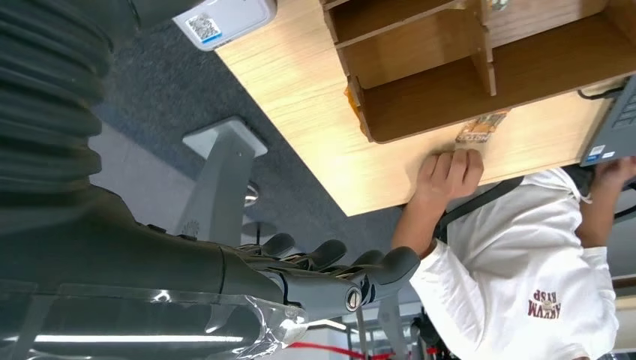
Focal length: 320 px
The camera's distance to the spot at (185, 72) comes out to 49.3 inches.
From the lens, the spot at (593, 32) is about 9.3 inches away.
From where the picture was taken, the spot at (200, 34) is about 11.4 inches away.
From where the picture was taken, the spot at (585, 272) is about 28.2 inches away.
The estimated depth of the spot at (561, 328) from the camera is 26.4 inches.
